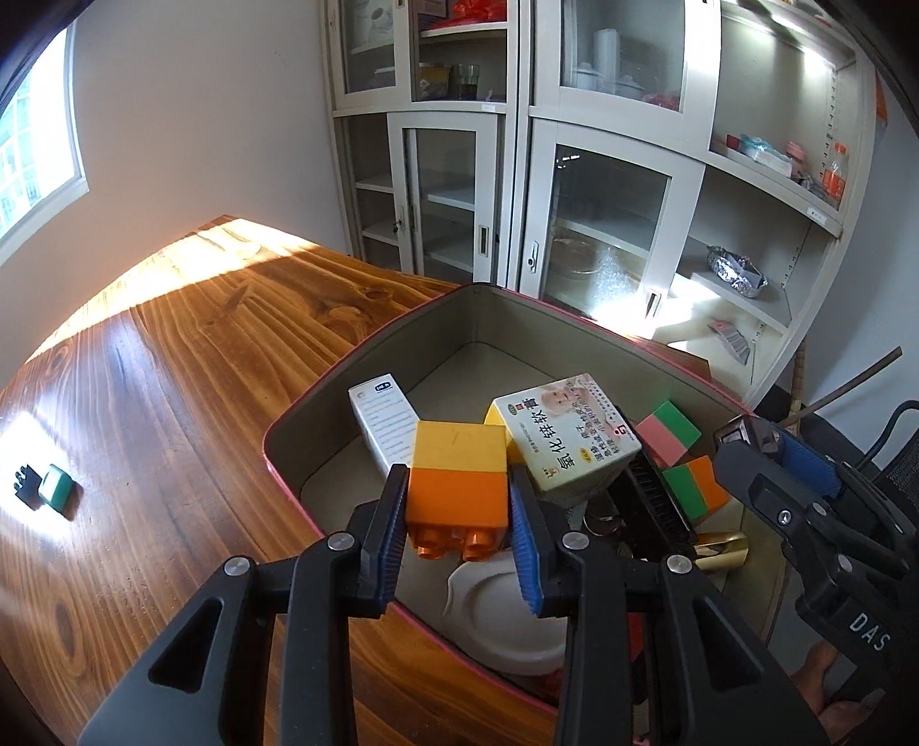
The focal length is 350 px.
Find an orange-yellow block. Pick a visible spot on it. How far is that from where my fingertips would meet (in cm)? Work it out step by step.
Where the fingertips would meet: pixel (453, 475), depth ≈ 13.1 cm
Orange-yellow block: pixel (458, 477), depth ≈ 10.6 cm
Forward = object depth - fingertip depth = 10.6 - 13.1 = -2.5 cm
Right of the fingertips ≈ 0.2 cm
Down from the fingertips ≈ -0.6 cm
Total distance = √(forward² + right² + down²) = √((-2.5)² + 0.2² + (-0.6)²) = 2.6 cm
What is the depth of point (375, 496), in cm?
18.6
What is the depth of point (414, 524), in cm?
10.0
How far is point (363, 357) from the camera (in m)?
0.186
